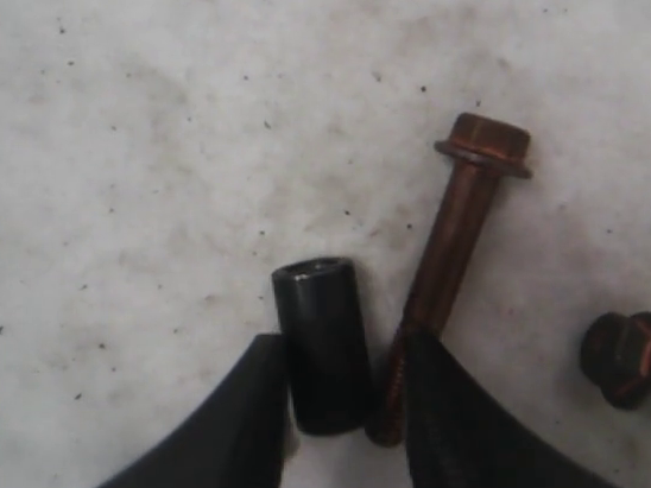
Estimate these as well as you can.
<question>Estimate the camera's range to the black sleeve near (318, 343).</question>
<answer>Approx. 12.0 cm.</answer>
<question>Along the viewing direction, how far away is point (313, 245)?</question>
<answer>Approx. 13.3 cm.</answer>
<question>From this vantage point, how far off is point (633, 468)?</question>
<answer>Approx. 13.3 cm.</answer>
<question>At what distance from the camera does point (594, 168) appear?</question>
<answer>Approx. 12.5 cm.</answer>
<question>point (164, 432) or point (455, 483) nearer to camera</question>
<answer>Point (455, 483).</answer>
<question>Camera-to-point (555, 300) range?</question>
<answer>Approx. 13.0 cm.</answer>
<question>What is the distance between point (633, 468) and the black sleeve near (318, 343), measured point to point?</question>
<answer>Approx. 7.8 cm.</answer>
